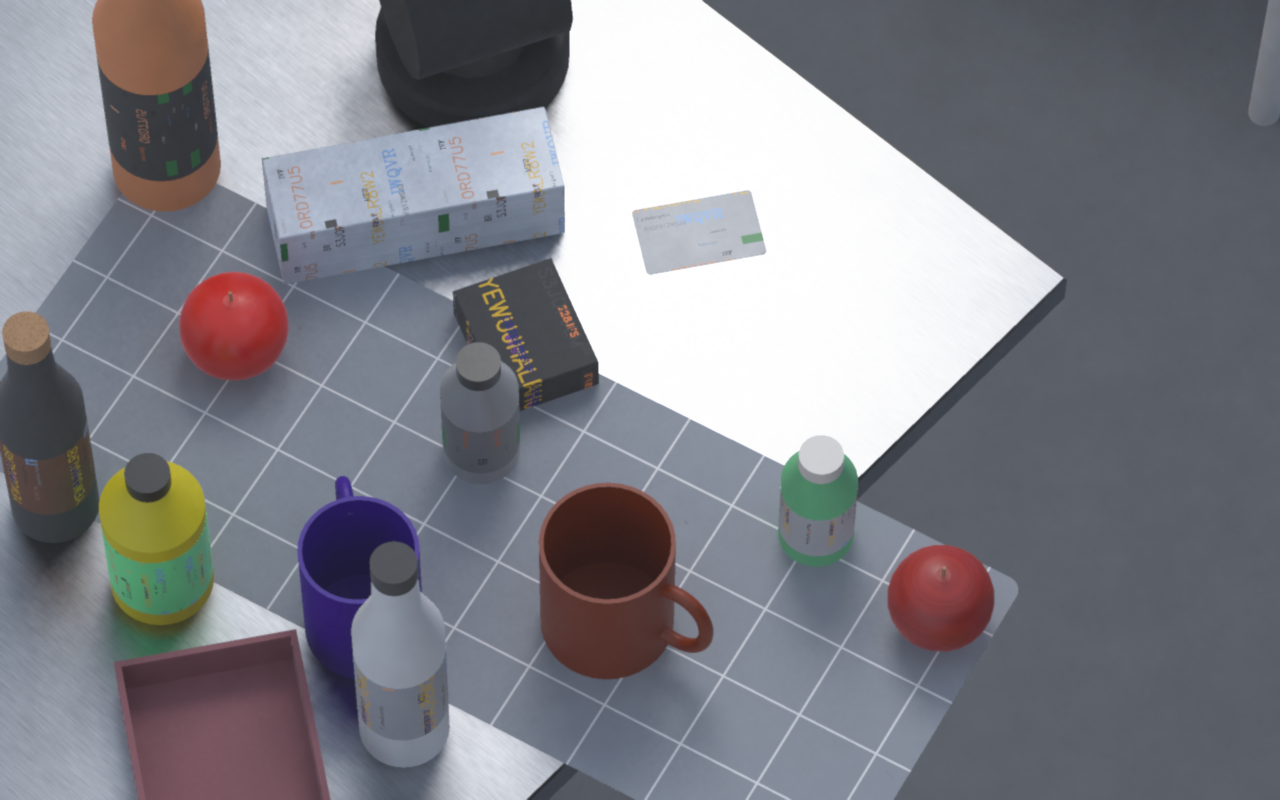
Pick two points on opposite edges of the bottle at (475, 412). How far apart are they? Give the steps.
Physical size: about 5.1 cm
Edges: (441, 414), (518, 411)
Size in the image = sqrt((518 - 441)^2 + (414 - 411)^2) = 77 px
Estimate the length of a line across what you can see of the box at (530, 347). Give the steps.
Physical size: about 9.5 cm
Edges: (499, 276), (553, 399)
Size in the image = sqrt((553 - 499)^2 + (399 - 276)^2) = 134 px
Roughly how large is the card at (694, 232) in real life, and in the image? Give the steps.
Physical size: about 8.5 cm
Edges: (639, 242), (758, 221)
Size in the image = sqrt((758 - 639)^2 + (242 - 221)^2) = 121 px
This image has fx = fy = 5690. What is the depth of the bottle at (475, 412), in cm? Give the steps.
Distance from the camera = focal length * physical size / size in the image = 5690 * 5.1 / 77 = 376.9 cm
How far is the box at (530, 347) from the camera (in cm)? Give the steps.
Distance from the camera = focal length * physical size / size in the image = 5690 * 9.5 / 134 = 403.4 cm
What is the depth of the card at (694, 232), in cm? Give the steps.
Distance from the camera = focal length * physical size / size in the image = 5690 * 8.5 / 121 = 399.7 cm
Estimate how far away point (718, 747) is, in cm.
376.5
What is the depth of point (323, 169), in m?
3.912
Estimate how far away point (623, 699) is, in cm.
378.2
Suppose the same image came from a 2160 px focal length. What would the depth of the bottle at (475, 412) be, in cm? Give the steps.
Distance from the camera = focal length * physical size / size in the image = 2160 * 5.1 / 77 = 143.1 cm
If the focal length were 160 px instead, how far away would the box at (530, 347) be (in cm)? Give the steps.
Distance from the camera = focal length * physical size / size in the image = 160 * 9.5 / 134 = 11.3 cm
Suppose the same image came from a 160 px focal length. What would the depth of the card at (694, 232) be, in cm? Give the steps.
Distance from the camera = focal length * physical size / size in the image = 160 * 8.5 / 121 = 11.2 cm
